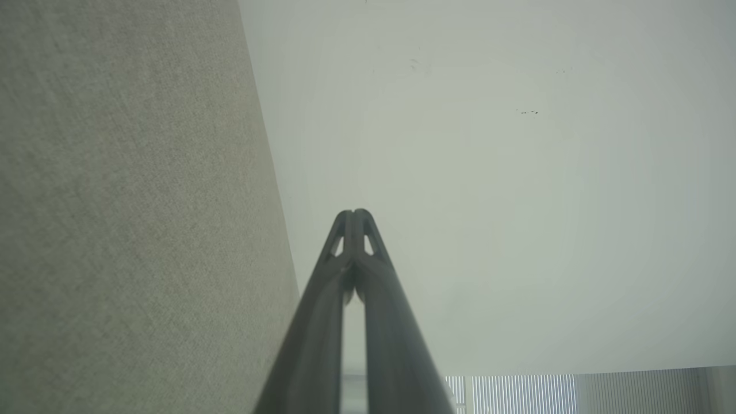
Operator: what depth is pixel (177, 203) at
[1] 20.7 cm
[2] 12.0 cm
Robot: 1
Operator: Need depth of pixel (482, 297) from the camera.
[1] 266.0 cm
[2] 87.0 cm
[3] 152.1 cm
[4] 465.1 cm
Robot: 2
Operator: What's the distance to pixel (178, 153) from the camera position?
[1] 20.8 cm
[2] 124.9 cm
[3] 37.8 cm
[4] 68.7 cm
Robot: 1
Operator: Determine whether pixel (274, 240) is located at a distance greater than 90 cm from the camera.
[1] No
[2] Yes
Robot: 1
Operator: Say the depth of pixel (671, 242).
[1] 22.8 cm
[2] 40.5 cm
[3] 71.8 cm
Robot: 3
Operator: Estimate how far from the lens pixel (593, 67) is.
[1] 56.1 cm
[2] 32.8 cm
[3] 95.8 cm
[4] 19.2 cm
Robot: 1
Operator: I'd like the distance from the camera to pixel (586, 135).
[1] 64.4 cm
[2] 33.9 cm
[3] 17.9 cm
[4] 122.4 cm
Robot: 1
